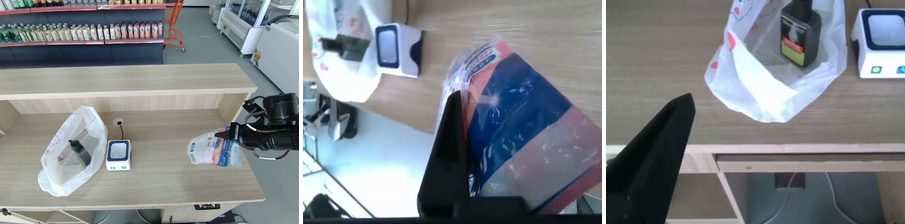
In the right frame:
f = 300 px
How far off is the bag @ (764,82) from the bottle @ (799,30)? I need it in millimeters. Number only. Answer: 114
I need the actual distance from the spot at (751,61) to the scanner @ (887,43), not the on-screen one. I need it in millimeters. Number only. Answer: 226
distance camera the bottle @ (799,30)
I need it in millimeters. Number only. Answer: 455
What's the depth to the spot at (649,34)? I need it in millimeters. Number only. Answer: 579
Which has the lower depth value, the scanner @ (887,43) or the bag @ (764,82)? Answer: bag
